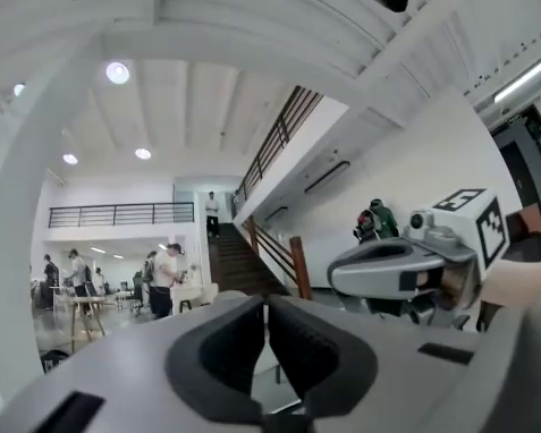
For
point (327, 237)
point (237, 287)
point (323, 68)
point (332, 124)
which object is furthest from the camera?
point (327, 237)

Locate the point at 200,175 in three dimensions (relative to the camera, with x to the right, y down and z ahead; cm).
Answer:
(-272.6, -161.7, 624.4)

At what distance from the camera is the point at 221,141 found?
624.9cm

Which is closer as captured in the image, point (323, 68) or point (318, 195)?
point (323, 68)

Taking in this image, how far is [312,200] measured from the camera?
422.3 centimetres

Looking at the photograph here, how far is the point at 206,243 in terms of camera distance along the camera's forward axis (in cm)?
227.1

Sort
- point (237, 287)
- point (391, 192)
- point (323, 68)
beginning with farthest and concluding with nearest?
point (237, 287), point (391, 192), point (323, 68)

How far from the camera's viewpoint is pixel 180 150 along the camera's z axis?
607.8 cm

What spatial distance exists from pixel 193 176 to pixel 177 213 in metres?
1.582

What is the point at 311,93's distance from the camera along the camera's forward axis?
2.348 meters

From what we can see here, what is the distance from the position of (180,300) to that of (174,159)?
588.4cm

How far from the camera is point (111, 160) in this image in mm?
4833

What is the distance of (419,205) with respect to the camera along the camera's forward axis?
2.089 metres

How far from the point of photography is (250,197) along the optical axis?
4498 mm

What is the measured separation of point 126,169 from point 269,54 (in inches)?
266.97

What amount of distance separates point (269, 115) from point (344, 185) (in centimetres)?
393.6

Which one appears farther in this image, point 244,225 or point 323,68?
point 244,225

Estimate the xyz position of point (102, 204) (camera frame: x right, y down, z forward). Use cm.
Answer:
(-573.3, -39.6, 439.0)

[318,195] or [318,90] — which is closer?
[318,90]

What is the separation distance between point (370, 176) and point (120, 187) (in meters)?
7.371

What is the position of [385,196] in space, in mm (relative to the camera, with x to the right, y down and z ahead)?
(1930, -329, 2595)

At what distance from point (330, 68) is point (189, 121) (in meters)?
5.349

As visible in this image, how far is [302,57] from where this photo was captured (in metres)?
1.113
